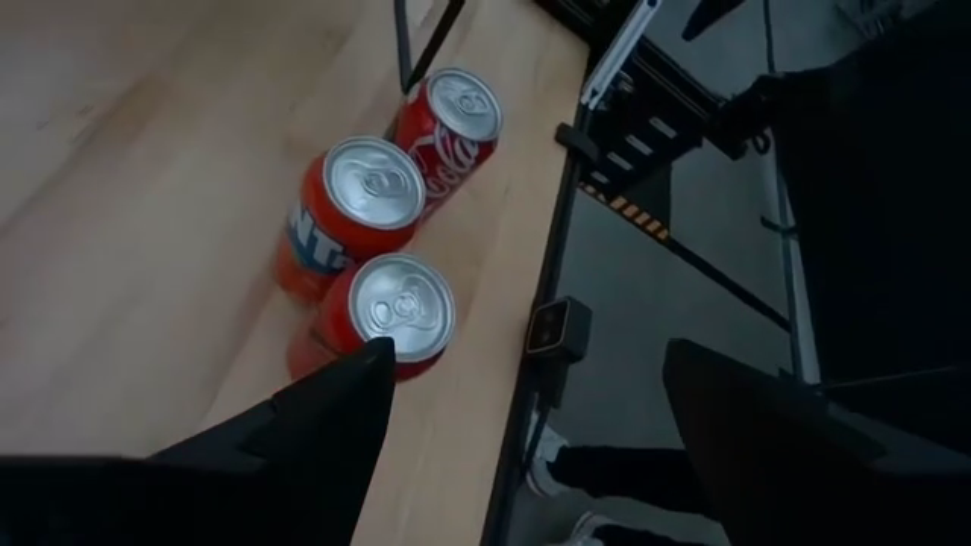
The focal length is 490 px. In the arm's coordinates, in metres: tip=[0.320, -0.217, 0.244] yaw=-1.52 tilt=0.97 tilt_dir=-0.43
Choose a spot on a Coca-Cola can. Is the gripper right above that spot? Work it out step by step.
Coca-Cola can: at (449, 116)
Going straight down, the gripper lands at: (281, 466)
Error right in the picture ~ 0.035 m
Error up in the picture ~ 0.187 m
Picture right, in the arm's axes = (cos(yaw), sin(yaw)) = (cos(-1.52), sin(-1.52)) = (0.051, -0.999)
Picture up, in the arm's axes = (-sin(yaw), cos(yaw)) = (0.999, 0.051)
Move = error right * picture right + error up * picture up = 0.035 * (0.051, -0.999) + 0.187 * (0.999, 0.051) = (0.189, -0.025) m
Goal = tip + move = (0.320, -0.217) + (0.189, -0.025) = (0.509, -0.242) m
Distance to move = sqrt(0.189**2 + (-0.025)**2) = 0.191 m
Lined up (within 0.02 m)? 0.191 >= 0.02, so no
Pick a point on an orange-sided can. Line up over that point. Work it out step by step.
Orange-sided can: at (389, 301)
Going straight down, the gripper lands at: (281, 466)
Error right in the picture ~ 0.010 m
Error up in the picture ~ 0.063 m
Picture right, in the arm's axes = (cos(yaw), sin(yaw)) = (cos(-1.52), sin(-1.52)) = (0.051, -0.999)
Picture up, in the arm's axes = (-sin(yaw), cos(yaw)) = (0.999, 0.051)
Move = error right * picture right + error up * picture up = 0.010 * (0.051, -0.999) + 0.063 * (0.999, 0.051) = (0.063, -0.007) m
Goal = tip + move = (0.320, -0.217) + (0.063, -0.007) = (0.383, -0.224) m
Distance to move = sqrt(0.063**2 + (-0.007)**2) = 0.063 m
Lined up before the move (within 0.02 m)? 0.063 >= 0.02, so no
